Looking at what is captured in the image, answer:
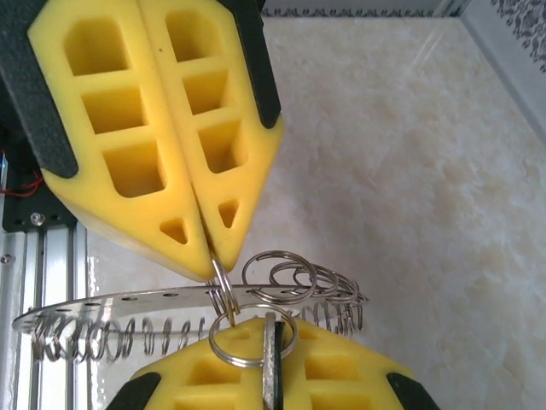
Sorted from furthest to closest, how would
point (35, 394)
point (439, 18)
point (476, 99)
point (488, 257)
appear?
1. point (439, 18)
2. point (476, 99)
3. point (488, 257)
4. point (35, 394)

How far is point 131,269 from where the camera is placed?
366 mm

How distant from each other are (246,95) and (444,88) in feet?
2.033

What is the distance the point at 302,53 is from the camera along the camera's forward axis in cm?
56.1

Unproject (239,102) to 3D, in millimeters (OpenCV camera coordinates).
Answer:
(-8, -23, 74)

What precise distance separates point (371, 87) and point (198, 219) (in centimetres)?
55.0

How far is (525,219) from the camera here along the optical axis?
48.5 cm

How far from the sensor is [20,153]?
13.36 inches

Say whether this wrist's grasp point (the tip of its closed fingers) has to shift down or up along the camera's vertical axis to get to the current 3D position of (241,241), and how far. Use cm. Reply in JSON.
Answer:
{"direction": "up", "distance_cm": 2.8}

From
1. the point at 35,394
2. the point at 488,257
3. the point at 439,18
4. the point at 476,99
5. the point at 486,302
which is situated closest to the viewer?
the point at 35,394

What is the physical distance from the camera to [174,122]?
69 millimetres

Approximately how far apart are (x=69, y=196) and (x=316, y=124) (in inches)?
18.27

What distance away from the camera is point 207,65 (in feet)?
0.234

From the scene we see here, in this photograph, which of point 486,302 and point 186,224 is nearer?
point 186,224

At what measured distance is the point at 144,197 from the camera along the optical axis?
67 millimetres

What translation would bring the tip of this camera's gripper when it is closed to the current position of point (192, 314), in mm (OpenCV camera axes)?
(-86, 77, 262)

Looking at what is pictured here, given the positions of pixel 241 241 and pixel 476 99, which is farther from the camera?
pixel 476 99

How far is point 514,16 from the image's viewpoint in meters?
0.622

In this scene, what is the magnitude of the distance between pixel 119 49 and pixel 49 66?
0.014 meters

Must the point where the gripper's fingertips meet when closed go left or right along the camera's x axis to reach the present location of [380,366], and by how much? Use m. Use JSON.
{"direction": "right", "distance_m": 0.020}

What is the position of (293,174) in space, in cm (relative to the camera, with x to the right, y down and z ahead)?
(2.8, -4.6, 45.3)

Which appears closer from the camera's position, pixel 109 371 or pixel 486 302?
pixel 109 371

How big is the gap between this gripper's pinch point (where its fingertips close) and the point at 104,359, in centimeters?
30.6

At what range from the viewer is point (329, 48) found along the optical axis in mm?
578

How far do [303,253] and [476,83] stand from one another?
47.8 centimetres

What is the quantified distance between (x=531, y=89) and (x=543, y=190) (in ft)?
0.684

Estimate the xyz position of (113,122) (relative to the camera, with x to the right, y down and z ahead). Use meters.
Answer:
(-0.034, -0.018, 0.072)
